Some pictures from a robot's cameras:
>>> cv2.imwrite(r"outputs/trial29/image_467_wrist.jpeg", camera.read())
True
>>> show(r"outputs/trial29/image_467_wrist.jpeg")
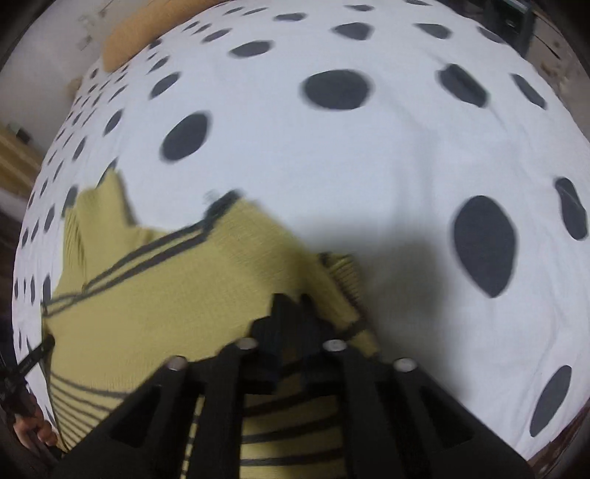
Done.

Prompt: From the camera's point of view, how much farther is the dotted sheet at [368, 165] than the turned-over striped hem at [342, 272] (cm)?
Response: 2.2

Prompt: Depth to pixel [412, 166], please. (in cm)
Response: 13.8

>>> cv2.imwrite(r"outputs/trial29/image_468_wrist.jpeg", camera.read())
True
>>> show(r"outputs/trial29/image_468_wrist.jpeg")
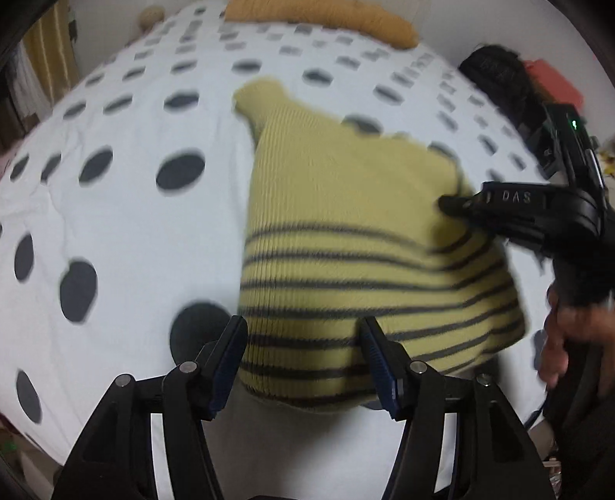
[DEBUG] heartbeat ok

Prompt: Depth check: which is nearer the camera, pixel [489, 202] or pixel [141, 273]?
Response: pixel [489, 202]

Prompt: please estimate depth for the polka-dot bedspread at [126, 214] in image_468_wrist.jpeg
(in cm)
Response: 18.6

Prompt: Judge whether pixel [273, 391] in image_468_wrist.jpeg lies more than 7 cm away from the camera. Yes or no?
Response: Yes.

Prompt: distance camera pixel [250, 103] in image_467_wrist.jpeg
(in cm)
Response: 18.9

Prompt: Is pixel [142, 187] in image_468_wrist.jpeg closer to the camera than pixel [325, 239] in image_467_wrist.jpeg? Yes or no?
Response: No.

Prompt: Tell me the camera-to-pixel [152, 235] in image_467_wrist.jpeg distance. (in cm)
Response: 16.2

